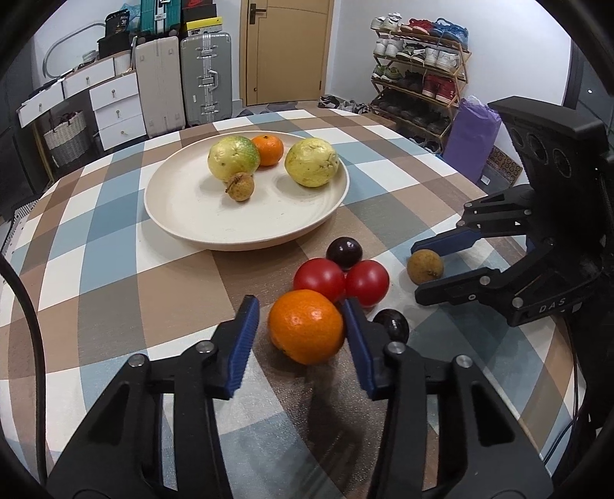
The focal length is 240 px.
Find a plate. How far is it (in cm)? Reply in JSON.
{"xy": [186, 200], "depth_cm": 21.0}
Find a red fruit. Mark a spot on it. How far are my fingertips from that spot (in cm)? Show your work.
Where the fingertips would meet: at (300, 301), depth ≈ 13.1 cm
Red fruit: at (322, 276), depth ≈ 13.3 cm
Ahead = object depth - fingertip depth = 13.3 - 13.1 = 0.2 cm
Right of the fingertips ≈ 1.3 cm
Down from the fingertips ≈ -1.4 cm
Distance = sqrt(ahead^2 + right^2 + down^2) = sqrt(0.2^2 + 1.3^2 + (-1.4)^2) = 1.9 cm
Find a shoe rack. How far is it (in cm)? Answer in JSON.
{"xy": [459, 76], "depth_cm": 93.7}
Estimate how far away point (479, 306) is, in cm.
15.1
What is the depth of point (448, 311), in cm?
14.9
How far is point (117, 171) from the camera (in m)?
0.257
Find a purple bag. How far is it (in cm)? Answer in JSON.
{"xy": [476, 125], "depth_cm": 90.1}
